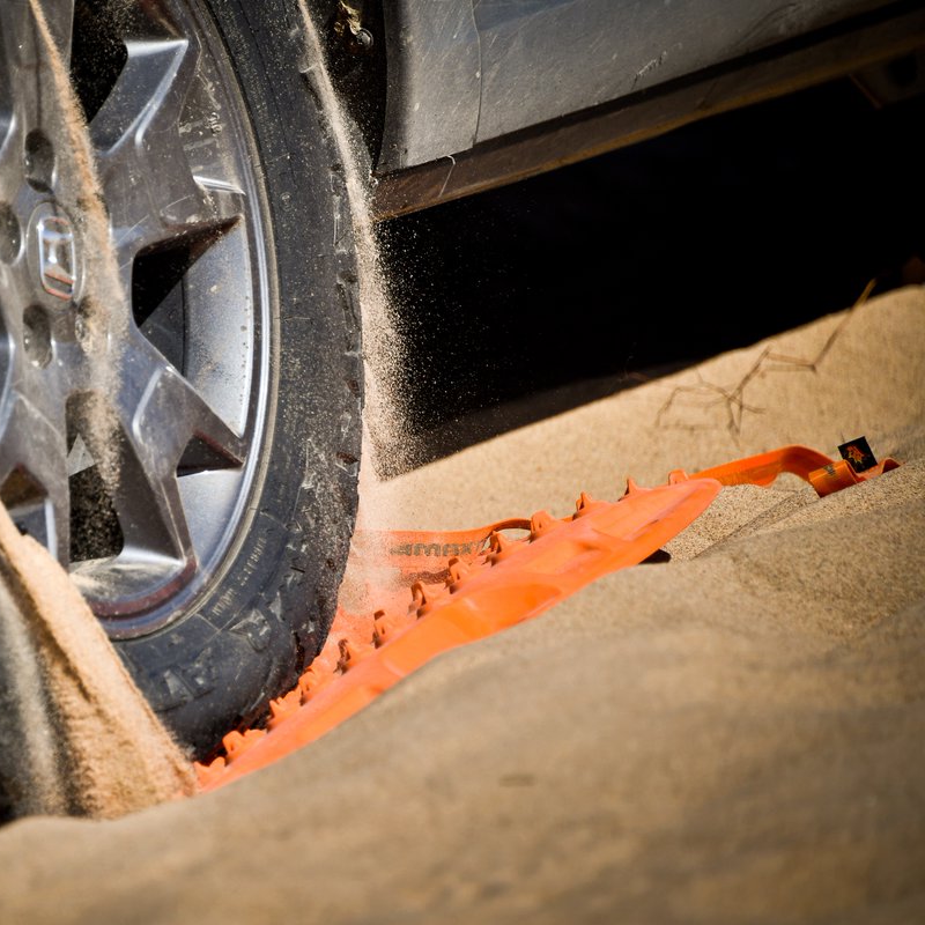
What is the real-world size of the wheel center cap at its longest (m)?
0.06

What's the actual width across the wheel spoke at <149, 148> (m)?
0.06

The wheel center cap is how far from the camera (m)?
1.20

